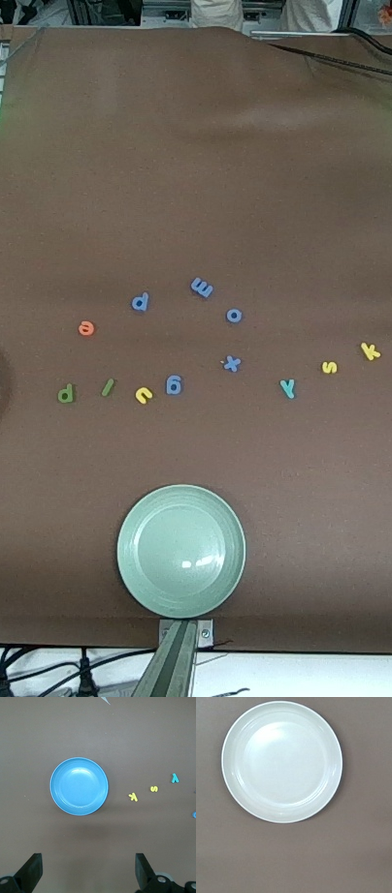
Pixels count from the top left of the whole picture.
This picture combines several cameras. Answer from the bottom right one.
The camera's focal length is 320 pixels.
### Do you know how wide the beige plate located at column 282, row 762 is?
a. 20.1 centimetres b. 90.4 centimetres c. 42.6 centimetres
a. 20.1 centimetres

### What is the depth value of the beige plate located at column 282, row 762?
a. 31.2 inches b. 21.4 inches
b. 21.4 inches

